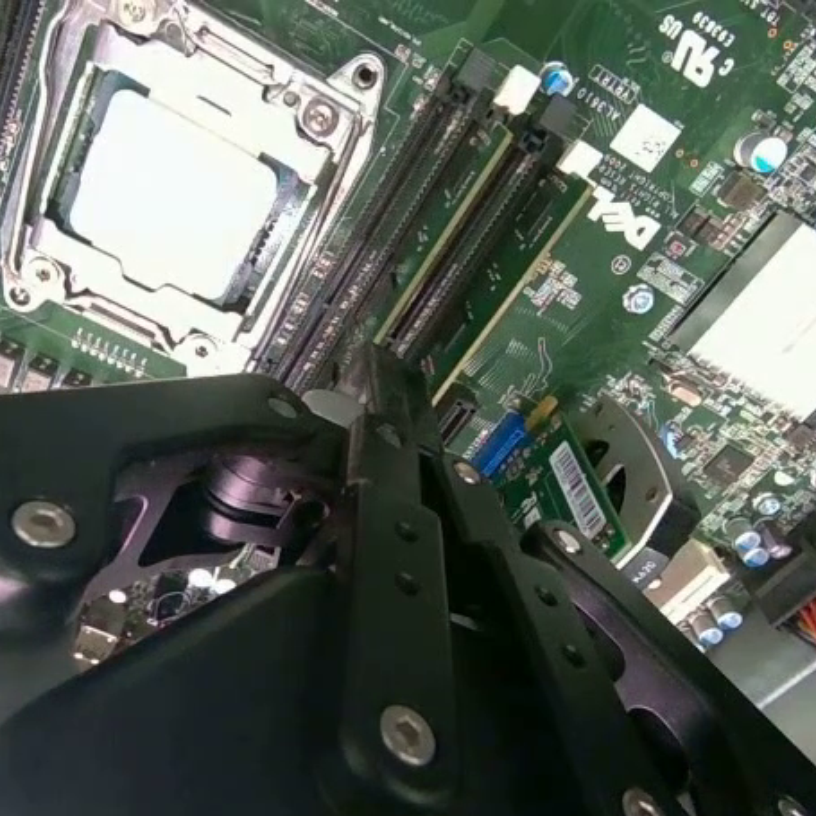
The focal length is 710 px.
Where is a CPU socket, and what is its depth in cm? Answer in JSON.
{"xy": [203, 160], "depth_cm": 17.1}
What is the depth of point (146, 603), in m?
0.253
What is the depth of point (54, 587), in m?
0.068
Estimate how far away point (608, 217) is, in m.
0.182
